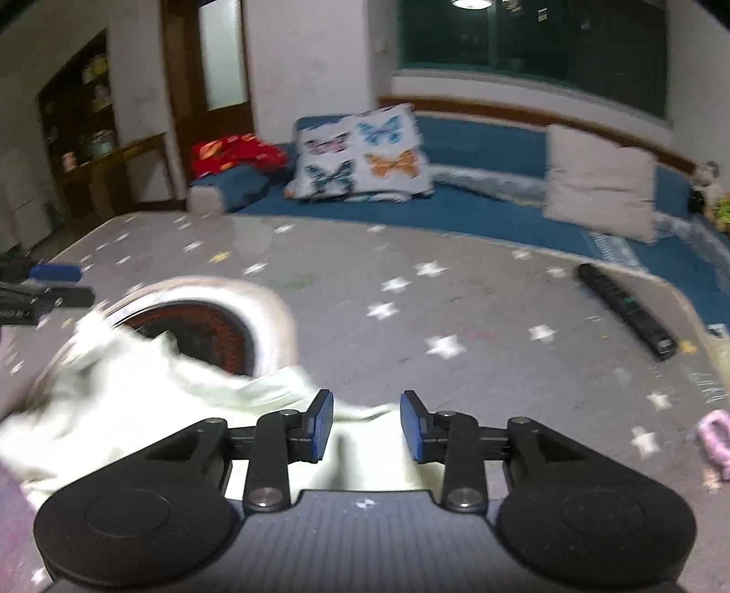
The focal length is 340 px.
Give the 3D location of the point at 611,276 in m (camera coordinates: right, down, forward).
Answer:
(0.329, -0.054, 0.363)

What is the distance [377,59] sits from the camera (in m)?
1.616

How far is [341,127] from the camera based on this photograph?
149.6 cm

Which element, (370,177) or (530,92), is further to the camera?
(530,92)

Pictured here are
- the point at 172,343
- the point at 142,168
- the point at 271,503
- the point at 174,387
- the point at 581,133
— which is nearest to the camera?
the point at 271,503

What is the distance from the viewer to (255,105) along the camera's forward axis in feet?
6.028

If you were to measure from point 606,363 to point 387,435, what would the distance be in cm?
21.6

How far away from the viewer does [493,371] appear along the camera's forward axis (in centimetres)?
26.1

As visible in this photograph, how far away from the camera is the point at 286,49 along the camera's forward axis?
1.542m

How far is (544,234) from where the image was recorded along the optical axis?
1.214 m

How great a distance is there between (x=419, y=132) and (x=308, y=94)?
76.3 cm

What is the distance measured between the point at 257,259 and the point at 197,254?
0.111 meters

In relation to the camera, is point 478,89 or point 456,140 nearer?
point 456,140

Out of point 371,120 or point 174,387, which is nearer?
point 174,387

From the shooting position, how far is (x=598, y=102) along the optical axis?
1536 millimetres

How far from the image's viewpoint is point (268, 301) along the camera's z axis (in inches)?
13.81

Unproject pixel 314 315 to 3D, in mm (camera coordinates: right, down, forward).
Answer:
(-49, -1, 328)

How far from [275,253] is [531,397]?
0.351m

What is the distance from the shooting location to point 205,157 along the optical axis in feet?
4.321

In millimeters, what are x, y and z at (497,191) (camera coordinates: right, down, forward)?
(668, -624, 1527)

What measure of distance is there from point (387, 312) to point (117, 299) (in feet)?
1.194

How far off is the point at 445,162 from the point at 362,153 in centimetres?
45.4

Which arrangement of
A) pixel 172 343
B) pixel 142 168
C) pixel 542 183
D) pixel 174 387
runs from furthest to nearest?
pixel 142 168 → pixel 542 183 → pixel 172 343 → pixel 174 387
